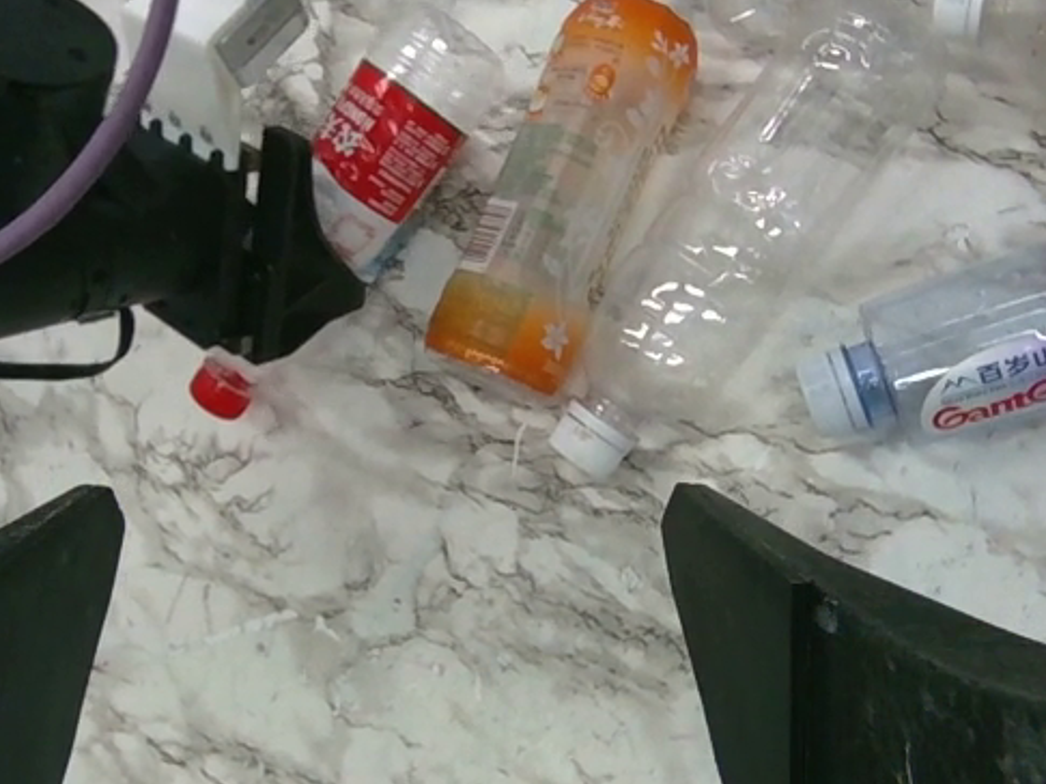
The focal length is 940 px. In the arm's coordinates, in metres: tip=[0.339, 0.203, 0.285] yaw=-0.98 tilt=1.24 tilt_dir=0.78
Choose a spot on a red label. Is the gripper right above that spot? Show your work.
Red label: at (386, 143)
Where the gripper would land: (730, 609)
Error right in the picture ~ -0.111 m
Error up in the picture ~ 0.204 m
Picture right, in the arm's axes = (cos(yaw), sin(yaw)) = (cos(-0.98), sin(-0.98)) = (0.557, -0.830)
Picture up, in the arm's axes = (-sin(yaw), cos(yaw)) = (0.830, 0.557)
Move = error right * picture right + error up * picture up = -0.111 * (0.557, -0.830) + 0.204 * (0.830, 0.557) = (0.107, 0.206) m
New position = tip + move = (0.339, 0.203) + (0.107, 0.206) = (0.446, 0.409) m
Distance to move = sqrt(0.107**2 + 0.206**2) = 0.232 m
Lined up (within 0.02 m)? 0.232 >= 0.02, so no
